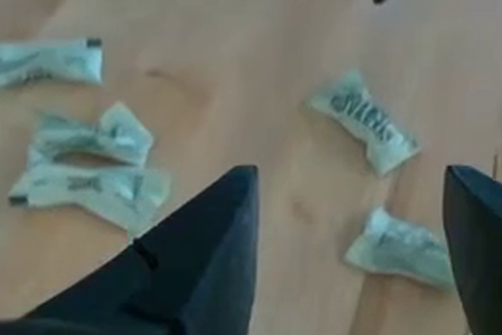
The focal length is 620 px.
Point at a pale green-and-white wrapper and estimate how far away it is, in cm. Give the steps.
Pixel: (396, 248)
Edges: (397, 275), (420, 227)
Apparent span = √((420 - 397)² + (275 - 227)²) = 53 px
Actual span ≈ 2.1 cm
Distance from the camera = focal length × actual span / apparent span = 620 × 2.1 / 53 = 24.6 cm
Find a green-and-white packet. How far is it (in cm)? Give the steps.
Pixel: (116, 137)
Edges: (35, 133), (153, 135)
Apparent span = √((153 - 35)² + (135 - 133)²) = 118 px
Actual span ≈ 4.6 cm
Distance from the camera = focal length × actual span / apparent span = 620 × 4.6 / 118 = 24.2 cm
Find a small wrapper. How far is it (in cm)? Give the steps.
Pixel: (341, 99)
Edges: (329, 83), (398, 165)
Apparent span = √((398 - 329)² + (165 - 83)²) = 107 px
Actual span ≈ 5.1 cm
Distance from the camera = focal length × actual span / apparent span = 620 × 5.1 / 107 = 29.6 cm
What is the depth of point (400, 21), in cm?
33.0
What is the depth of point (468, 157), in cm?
28.7
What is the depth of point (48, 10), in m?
0.297
